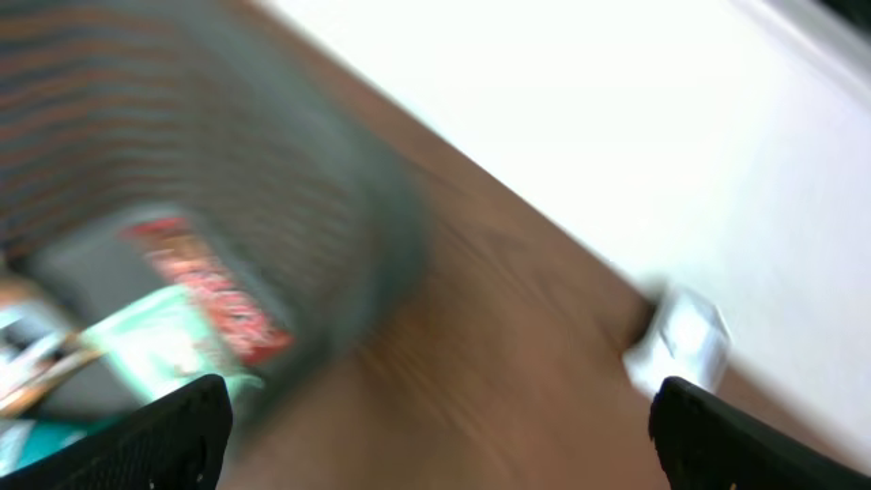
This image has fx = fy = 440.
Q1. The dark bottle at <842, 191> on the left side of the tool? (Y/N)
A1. I don't see the dark bottle anywhere in the frame.

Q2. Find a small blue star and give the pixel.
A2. I don't see any small blue star in this image.

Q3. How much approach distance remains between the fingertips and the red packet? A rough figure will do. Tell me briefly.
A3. Something like 31 cm.

